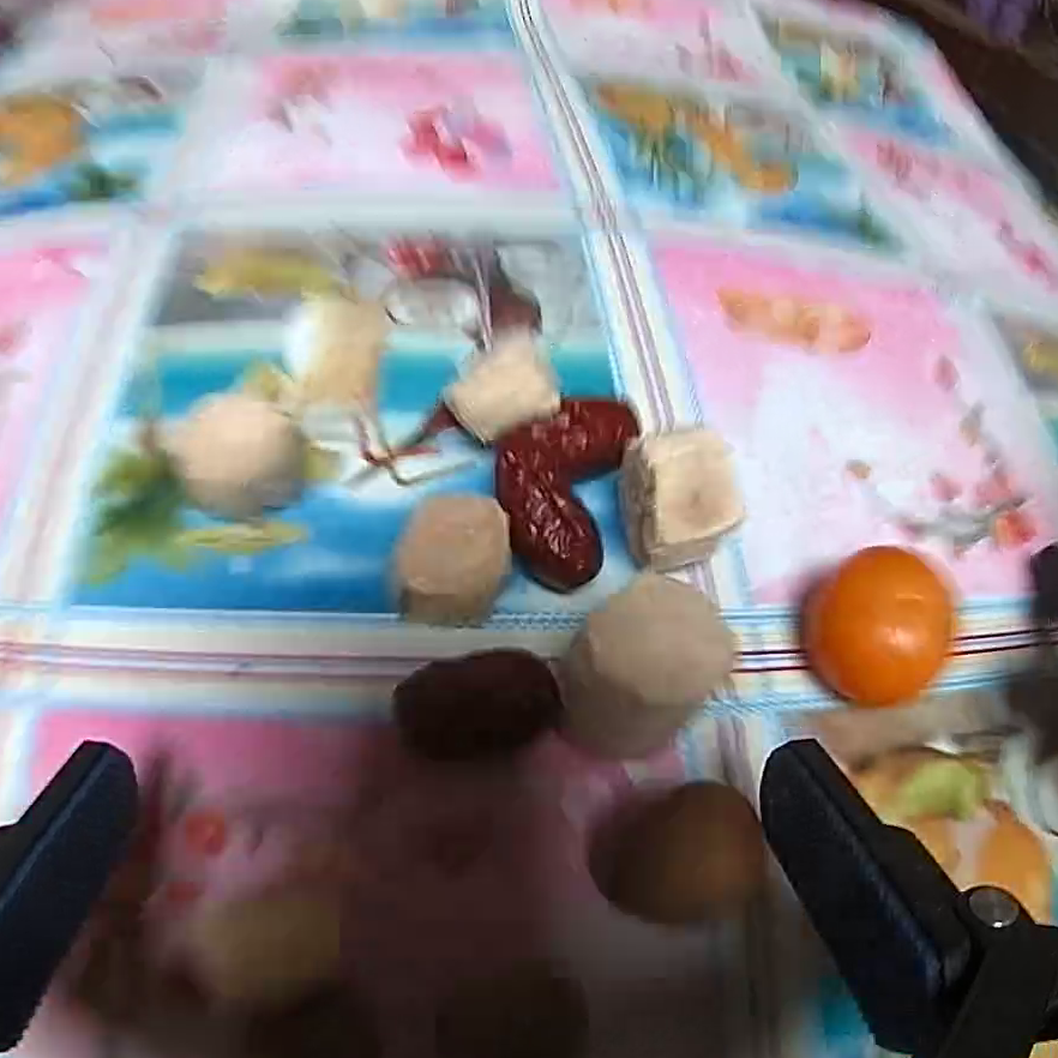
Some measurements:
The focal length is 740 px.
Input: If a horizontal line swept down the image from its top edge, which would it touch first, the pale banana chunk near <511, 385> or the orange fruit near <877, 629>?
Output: the pale banana chunk
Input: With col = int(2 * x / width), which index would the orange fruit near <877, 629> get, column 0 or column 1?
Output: column 1
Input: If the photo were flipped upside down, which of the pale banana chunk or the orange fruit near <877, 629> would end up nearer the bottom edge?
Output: the pale banana chunk
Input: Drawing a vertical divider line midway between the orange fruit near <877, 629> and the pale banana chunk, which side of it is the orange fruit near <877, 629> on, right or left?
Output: right
